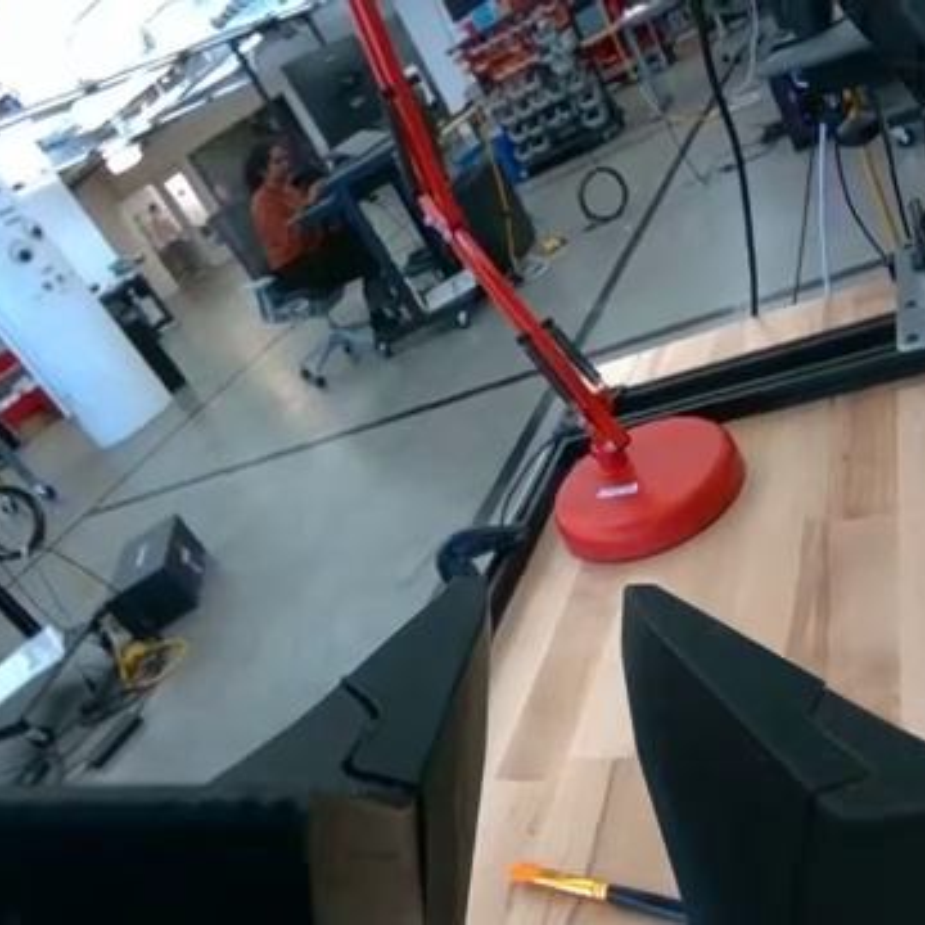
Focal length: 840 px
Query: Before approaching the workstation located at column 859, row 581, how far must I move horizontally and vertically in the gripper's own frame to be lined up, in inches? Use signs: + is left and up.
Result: -8.0, -6.4
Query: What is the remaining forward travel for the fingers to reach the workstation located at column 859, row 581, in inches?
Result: 12.6
